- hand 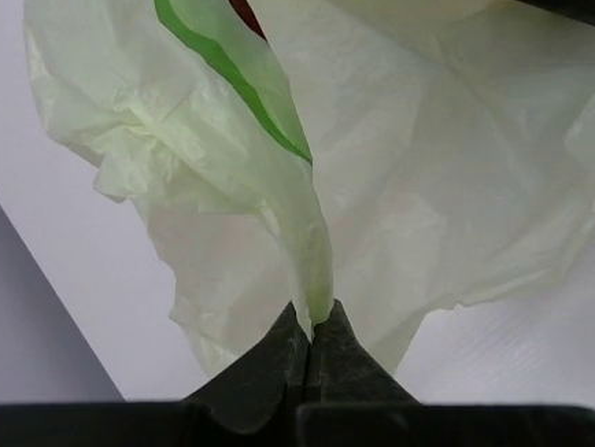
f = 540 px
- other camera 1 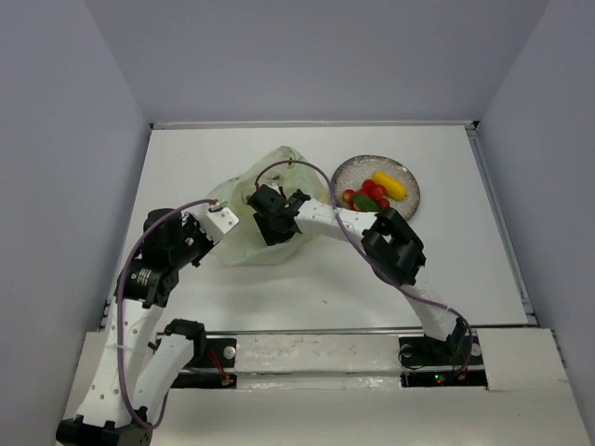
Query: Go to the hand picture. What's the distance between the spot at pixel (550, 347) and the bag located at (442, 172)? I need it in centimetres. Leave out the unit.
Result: 11
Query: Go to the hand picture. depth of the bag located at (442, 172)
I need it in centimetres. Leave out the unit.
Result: 31
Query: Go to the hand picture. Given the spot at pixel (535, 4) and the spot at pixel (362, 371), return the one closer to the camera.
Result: spot at pixel (362, 371)
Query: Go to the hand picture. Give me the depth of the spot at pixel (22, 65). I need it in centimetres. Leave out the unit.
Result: 50
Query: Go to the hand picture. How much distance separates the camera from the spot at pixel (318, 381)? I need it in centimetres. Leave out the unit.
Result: 9
